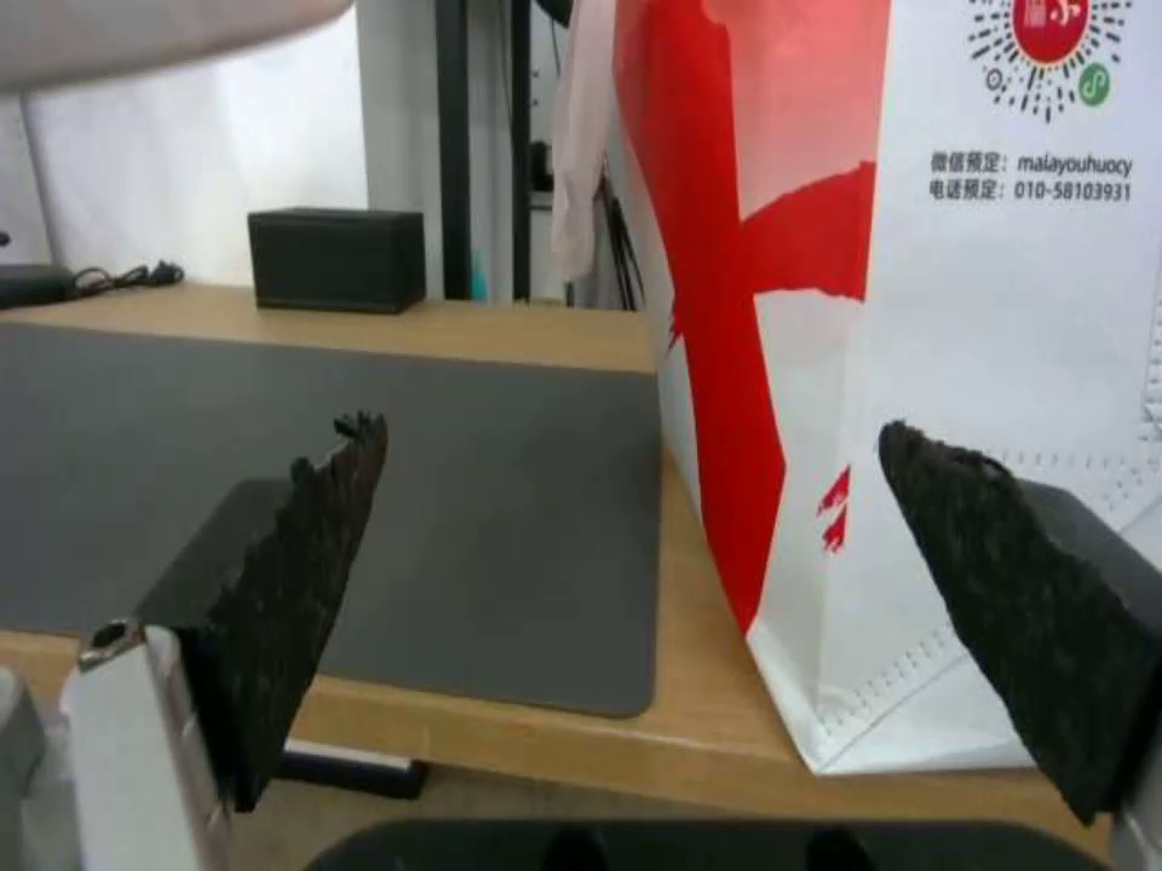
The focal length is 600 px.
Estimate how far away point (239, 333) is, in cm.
69.2
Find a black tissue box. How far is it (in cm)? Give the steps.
Location: (321, 258)
Opposite edges: (252, 256), (423, 263)
Span in the image = √((423 − 252)² + (263 − 256)²) = 171 px
Real span ≈ 22.8 cm
Distance from the camera = focal length × real span ÷ span in the image = 600 × 22.8 ÷ 171 = 80.0 cm
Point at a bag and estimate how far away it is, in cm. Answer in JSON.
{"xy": [893, 203], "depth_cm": 18.8}
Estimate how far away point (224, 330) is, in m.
0.699
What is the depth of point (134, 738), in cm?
6.5
